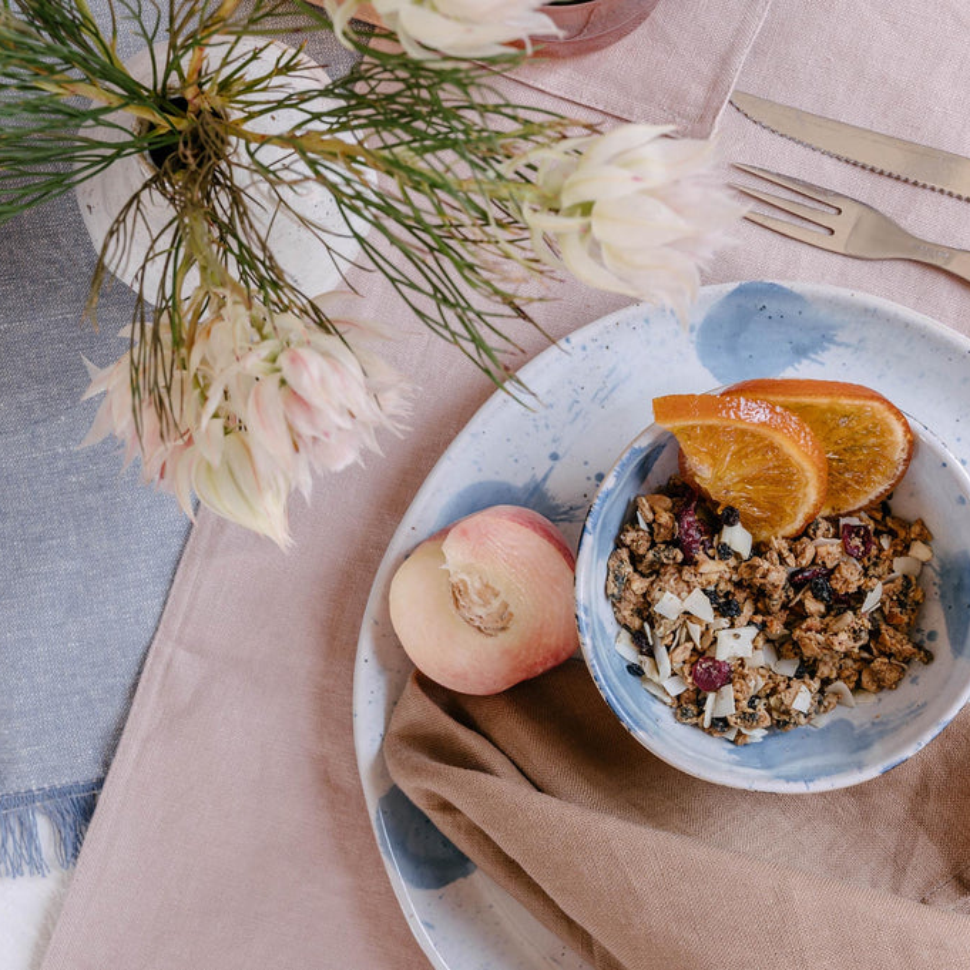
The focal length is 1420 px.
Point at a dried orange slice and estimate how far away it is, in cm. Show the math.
Location: (845, 435)
Opposite edges: (762, 378), (900, 480)
Size in the image = sqrt((900 - 762)^2 + (480 - 378)^2) = 172 px
Real size: about 5.5 cm
Distance from the camera = focal length * real size / size in the image = 1420 * 5.5 / 172 = 45.4 cm
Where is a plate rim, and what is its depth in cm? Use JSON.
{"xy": [707, 296], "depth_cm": 50.5}
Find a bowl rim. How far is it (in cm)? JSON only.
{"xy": [789, 782], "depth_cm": 44.8}
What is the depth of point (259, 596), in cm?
53.2
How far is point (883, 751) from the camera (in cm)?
45.5
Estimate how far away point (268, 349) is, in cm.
33.0
